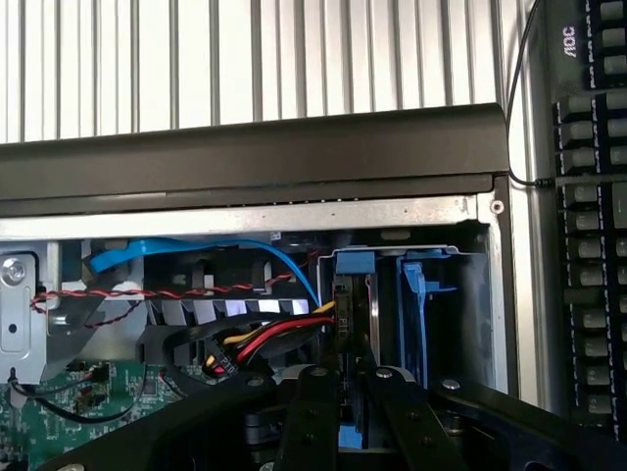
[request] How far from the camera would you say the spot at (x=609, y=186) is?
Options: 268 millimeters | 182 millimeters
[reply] 268 millimeters
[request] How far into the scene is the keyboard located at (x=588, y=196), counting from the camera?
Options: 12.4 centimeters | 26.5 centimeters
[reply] 26.5 centimeters
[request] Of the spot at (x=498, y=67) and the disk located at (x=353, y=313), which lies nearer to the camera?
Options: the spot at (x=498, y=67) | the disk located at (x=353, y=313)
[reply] the disk located at (x=353, y=313)
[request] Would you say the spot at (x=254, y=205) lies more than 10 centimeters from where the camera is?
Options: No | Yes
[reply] Yes
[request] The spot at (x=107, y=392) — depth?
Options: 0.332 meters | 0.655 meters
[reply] 0.332 meters
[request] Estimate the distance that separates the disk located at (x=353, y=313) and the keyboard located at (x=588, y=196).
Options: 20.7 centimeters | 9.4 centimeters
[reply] 20.7 centimeters
